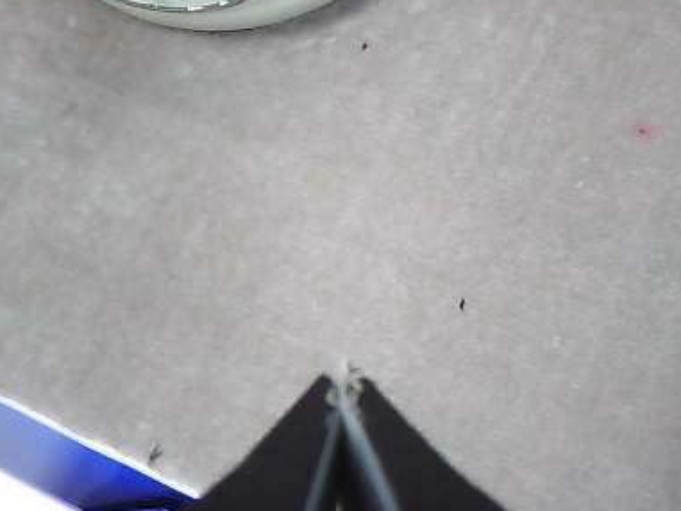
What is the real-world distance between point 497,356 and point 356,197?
0.359ft

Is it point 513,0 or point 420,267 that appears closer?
point 420,267

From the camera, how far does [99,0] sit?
491 millimetres

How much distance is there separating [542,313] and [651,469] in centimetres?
8.2

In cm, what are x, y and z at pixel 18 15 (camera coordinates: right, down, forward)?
(-19.7, -14.7, 49.4)

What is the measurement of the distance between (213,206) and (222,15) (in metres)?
0.102

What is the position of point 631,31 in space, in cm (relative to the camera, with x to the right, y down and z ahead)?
(15.9, -12.2, 43.5)

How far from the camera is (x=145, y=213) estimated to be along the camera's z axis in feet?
1.413

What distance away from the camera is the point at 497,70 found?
437 millimetres

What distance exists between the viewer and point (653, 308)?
375 millimetres

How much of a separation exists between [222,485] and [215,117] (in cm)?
37.6

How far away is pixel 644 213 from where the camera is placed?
1.294 ft

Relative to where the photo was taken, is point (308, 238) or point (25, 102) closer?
point (308, 238)

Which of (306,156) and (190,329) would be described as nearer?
(190,329)

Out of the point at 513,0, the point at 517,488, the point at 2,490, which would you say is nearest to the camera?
the point at 517,488

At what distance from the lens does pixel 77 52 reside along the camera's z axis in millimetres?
478

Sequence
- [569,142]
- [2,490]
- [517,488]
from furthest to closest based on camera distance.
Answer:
[569,142]
[2,490]
[517,488]

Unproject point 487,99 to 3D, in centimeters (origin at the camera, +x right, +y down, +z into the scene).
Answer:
(7.9, -8.4, 43.1)

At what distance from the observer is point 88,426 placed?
0.389 meters

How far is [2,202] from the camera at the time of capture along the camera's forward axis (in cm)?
44.3

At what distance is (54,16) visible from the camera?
0.490m

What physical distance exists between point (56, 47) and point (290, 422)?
43.0 cm

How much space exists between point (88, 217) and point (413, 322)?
18.4 cm
